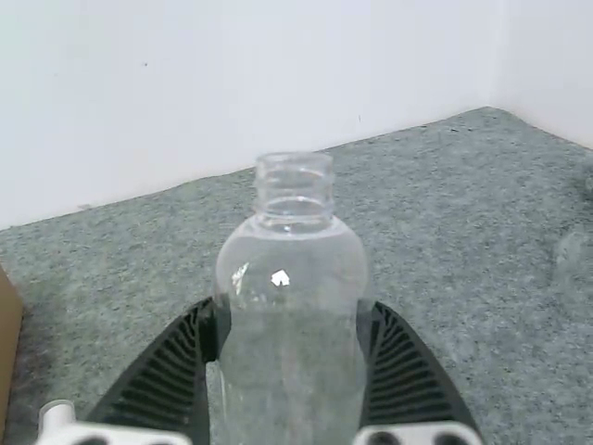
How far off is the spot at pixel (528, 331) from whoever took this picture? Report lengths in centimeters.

The depth is 27.4 cm.

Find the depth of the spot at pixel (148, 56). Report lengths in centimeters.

Somewhere near 39.9 cm.

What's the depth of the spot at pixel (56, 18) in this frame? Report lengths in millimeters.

About 361 mm.

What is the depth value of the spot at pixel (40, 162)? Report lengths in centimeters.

About 42.0 cm.

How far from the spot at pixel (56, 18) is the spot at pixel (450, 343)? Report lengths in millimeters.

~411 mm

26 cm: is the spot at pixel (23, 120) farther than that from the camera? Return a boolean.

true

